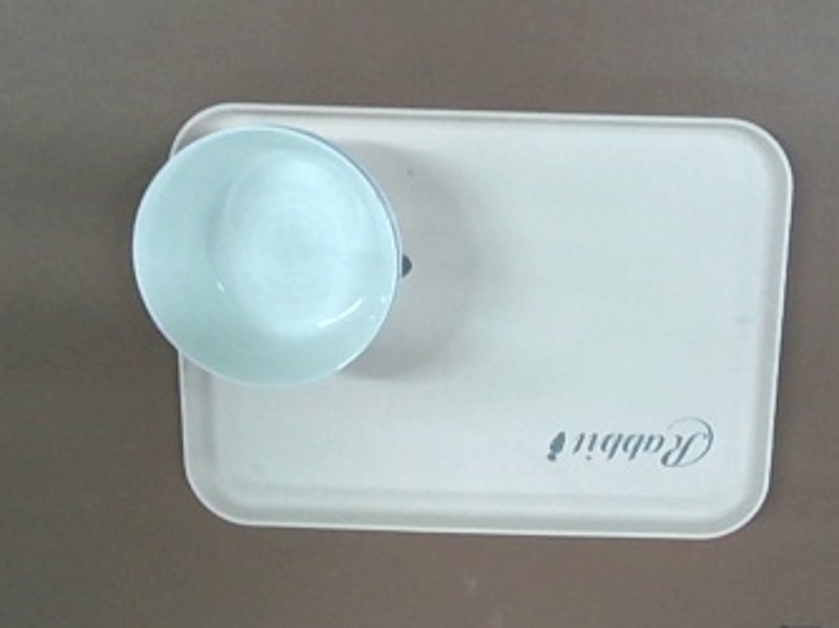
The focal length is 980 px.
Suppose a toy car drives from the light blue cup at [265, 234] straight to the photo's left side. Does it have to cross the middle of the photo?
no
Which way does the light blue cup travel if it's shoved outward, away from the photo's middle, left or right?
left
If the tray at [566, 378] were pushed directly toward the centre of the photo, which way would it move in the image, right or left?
left
